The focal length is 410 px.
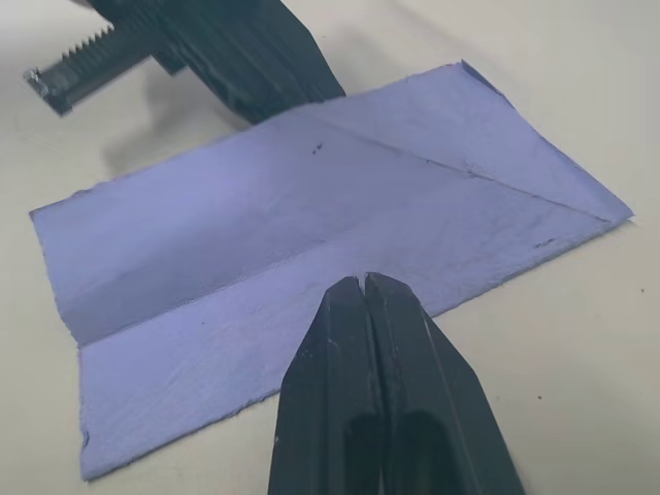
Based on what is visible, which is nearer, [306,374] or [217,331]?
[306,374]

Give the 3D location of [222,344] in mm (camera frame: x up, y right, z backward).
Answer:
(-24, -26, -95)

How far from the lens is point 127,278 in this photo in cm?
10.5

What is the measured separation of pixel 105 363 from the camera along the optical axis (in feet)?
0.313

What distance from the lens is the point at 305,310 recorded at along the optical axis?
0.098 meters

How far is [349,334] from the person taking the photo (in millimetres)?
67

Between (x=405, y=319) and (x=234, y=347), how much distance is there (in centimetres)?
4.5

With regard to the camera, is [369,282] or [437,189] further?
[437,189]

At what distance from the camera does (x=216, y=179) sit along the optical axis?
4.85 inches

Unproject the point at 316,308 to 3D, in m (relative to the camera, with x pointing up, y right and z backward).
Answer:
(-0.016, -0.003, -0.098)

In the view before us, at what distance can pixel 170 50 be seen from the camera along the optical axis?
128 millimetres

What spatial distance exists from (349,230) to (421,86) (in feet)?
0.219

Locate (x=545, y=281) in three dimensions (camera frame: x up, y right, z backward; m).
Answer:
(-0.009, 0.054, -0.101)

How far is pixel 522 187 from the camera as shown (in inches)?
4.58

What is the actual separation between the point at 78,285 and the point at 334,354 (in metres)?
0.081

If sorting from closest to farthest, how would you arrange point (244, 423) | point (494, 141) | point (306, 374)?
1. point (306, 374)
2. point (244, 423)
3. point (494, 141)

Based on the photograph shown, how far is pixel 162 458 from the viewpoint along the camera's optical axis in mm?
85

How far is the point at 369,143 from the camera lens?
0.126 m

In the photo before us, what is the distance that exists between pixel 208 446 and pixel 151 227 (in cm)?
6.2

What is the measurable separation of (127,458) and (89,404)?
0.016 m

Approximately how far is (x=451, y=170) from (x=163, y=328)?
92 millimetres

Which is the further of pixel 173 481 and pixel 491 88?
pixel 491 88

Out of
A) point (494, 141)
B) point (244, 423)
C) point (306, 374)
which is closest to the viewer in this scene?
point (306, 374)
